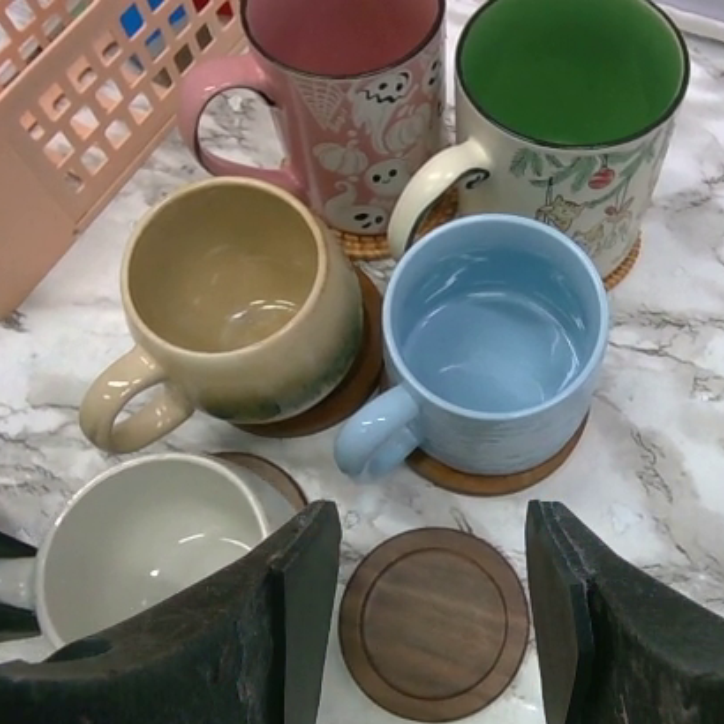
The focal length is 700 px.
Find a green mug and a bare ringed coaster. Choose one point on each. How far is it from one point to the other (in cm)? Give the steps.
Green mug: pixel (567, 89), depth ~ 35.0 cm
Bare ringed coaster: pixel (433, 624), depth ~ 32.8 cm
Offset in the image plane ~ 27.2 cm
Depth offset = 35.0 - 32.8 = 2.2 cm
Total distance = sqrt(offset in the image plane**2 + depth offset**2) = sqrt(27.2**2 + 2.2**2) = 27.3 cm
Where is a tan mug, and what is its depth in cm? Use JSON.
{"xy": [232, 294], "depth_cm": 34.8}
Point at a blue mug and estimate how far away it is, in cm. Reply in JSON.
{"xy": [488, 334], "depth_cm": 36.4}
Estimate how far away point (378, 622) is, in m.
0.327
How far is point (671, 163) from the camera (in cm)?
42.3
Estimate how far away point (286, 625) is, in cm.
10.0
